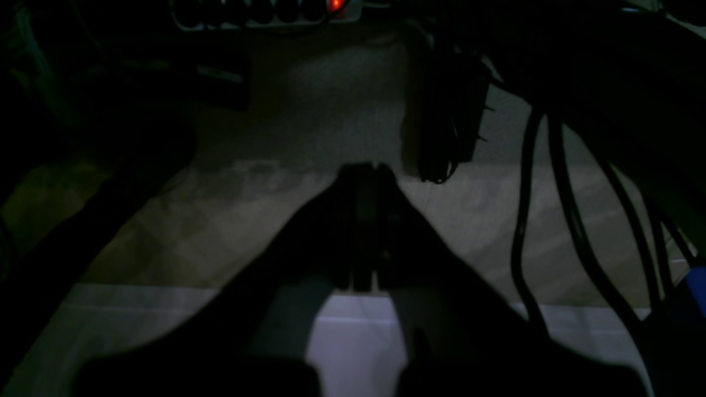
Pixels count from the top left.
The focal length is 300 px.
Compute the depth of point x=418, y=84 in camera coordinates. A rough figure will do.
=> 24 inches.
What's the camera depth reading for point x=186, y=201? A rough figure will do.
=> 33 inches.
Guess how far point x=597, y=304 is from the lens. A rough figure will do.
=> 44 inches.
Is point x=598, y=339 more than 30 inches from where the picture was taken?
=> Yes.
